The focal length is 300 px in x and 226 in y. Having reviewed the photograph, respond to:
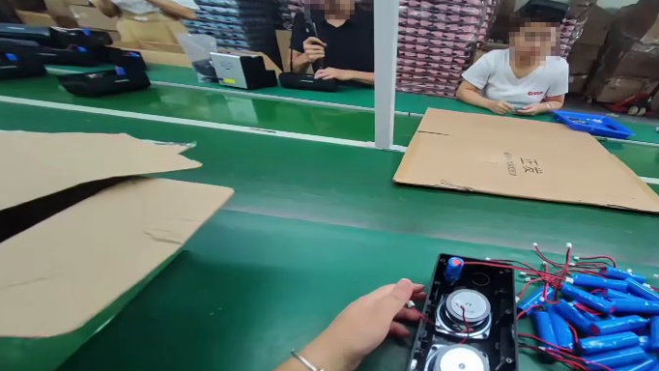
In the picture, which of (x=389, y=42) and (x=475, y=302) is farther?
(x=389, y=42)

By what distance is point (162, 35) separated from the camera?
228.6 cm

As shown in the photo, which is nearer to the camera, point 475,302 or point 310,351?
point 310,351

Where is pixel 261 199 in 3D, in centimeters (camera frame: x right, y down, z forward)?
(-10.9, 3.6, 60.6)

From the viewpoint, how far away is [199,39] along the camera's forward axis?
1443 millimetres

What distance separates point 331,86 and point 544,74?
2.910 ft

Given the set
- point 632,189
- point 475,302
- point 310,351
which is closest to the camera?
point 310,351

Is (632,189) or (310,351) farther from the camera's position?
(632,189)

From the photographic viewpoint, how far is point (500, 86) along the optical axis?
1253mm

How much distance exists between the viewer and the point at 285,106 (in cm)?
157.5

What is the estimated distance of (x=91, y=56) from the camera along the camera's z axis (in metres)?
1.656

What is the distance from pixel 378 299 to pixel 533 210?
420mm

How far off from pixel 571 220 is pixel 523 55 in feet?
3.304

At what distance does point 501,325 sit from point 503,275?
8.0 centimetres

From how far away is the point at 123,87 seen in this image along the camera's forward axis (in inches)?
56.25

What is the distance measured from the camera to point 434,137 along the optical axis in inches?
35.49

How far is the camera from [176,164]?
0.445 m

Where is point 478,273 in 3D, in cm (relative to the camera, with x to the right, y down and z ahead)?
(17.7, 14.3, 32.9)

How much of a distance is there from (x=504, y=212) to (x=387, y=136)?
0.412m

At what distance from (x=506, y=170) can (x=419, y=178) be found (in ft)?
0.763

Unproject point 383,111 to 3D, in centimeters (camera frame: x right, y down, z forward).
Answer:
(13.3, -23.9, 76.2)

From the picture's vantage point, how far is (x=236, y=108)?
1.546 m

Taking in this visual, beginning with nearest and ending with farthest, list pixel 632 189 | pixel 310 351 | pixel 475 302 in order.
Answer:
1. pixel 310 351
2. pixel 475 302
3. pixel 632 189
